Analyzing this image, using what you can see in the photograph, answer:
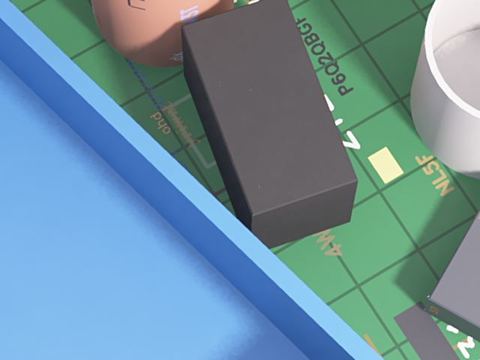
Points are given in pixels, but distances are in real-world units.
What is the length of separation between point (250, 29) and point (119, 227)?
11.7cm

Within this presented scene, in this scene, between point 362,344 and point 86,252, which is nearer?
point 362,344

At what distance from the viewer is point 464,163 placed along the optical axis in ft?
3.108

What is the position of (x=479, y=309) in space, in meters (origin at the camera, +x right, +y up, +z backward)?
(0.112, -0.060, -0.916)

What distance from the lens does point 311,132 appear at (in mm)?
899

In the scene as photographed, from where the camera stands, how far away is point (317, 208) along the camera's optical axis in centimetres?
91.1

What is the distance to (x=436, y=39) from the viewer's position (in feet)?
3.140

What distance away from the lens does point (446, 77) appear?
974 mm

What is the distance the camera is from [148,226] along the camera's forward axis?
3.115ft

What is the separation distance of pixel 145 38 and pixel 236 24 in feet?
0.162

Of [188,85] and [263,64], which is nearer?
[263,64]

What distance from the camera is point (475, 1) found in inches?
37.17

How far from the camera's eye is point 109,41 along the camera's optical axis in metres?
0.970

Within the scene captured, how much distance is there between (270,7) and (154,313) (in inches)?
6.10

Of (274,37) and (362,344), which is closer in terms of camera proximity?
(362,344)

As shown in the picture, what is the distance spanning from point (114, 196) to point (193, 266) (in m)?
0.052

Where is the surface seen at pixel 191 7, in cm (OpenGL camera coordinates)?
(-2.2, 8.0, -91.1)
